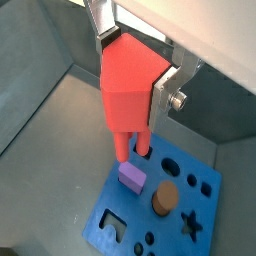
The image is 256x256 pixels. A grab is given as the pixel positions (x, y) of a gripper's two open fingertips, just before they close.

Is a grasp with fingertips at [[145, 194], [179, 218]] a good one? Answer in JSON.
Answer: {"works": true}

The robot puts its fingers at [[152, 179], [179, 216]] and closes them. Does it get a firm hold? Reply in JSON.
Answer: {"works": true}

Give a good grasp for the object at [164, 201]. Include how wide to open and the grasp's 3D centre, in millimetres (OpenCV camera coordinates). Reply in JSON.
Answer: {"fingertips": [[153, 183], [174, 216]], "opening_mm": 62, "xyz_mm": [78, 109, 314]}

